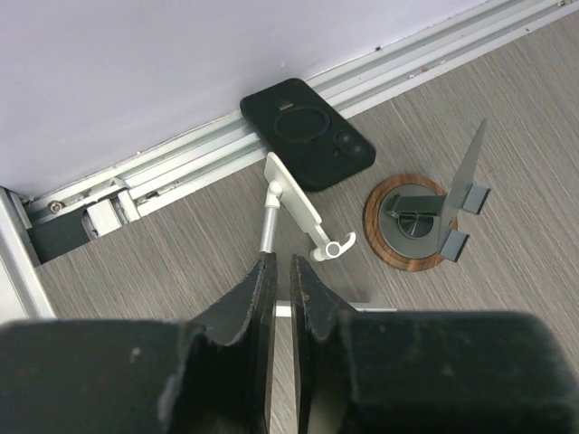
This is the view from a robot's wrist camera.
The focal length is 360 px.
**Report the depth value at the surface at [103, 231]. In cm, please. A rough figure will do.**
Seen from the camera, the surface at [103, 231] lies at a depth of 32 centimeters.

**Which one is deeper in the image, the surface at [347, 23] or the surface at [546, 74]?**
Of the two, the surface at [546, 74] and the surface at [347, 23], the farther is the surface at [546, 74].

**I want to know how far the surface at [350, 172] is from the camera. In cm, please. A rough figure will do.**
The surface at [350, 172] is at a depth of 29 centimeters.

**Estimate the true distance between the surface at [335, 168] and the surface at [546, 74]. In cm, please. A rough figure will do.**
The surface at [546, 74] lies at a distance from the surface at [335, 168] of about 29 centimeters.

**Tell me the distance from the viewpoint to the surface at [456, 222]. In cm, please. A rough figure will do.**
Measured from the camera, the surface at [456, 222] is 34 centimeters away.

